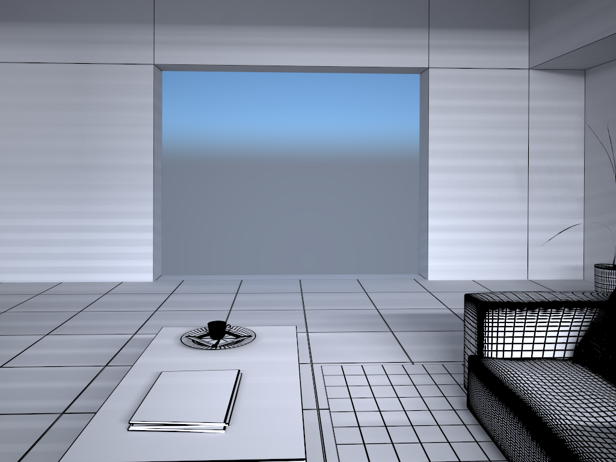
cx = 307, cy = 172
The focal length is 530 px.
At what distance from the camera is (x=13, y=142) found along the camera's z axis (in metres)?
5.35

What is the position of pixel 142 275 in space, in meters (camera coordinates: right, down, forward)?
(-1.69, 1.05, 5.41)

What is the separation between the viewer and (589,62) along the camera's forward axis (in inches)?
206

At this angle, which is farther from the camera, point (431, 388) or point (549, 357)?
point (431, 388)

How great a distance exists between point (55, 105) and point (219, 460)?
482 centimetres

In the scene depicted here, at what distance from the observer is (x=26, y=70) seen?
5.35 meters

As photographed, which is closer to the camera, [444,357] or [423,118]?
[444,357]

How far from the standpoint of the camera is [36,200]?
5365 millimetres

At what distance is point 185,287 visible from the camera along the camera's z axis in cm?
518

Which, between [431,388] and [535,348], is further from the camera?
[431,388]

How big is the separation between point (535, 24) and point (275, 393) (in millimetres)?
4941

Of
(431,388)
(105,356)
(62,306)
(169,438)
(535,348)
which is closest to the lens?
(169,438)

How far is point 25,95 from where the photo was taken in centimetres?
536

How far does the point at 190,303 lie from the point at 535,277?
3.56 metres

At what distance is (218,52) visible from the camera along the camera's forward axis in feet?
17.8

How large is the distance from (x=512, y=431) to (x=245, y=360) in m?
1.03

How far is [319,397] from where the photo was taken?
2680 millimetres

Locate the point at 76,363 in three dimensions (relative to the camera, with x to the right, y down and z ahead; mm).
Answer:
(-1376, 1134, 3147)

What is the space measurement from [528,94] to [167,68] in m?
3.83

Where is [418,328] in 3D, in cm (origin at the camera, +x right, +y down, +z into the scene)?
(81, 114, 387)

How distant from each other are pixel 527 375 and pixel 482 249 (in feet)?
11.5

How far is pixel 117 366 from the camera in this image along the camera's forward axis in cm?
309

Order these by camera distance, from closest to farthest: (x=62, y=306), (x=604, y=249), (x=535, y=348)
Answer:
1. (x=535, y=348)
2. (x=62, y=306)
3. (x=604, y=249)
